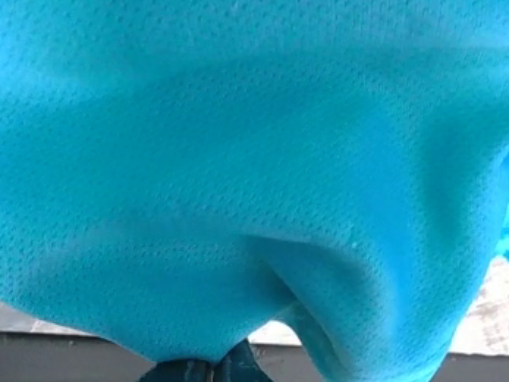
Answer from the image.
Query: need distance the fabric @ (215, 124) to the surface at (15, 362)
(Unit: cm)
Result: 13.5
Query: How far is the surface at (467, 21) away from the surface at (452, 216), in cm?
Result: 3.8
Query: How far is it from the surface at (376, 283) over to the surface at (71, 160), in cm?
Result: 6.0
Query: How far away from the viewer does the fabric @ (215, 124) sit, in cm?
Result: 9.6
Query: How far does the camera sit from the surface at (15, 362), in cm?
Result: 18.6
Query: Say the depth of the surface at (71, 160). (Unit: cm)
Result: 9.6
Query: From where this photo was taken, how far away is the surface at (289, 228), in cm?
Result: 10.3
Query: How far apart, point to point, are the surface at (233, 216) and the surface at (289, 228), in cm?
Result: 1.0
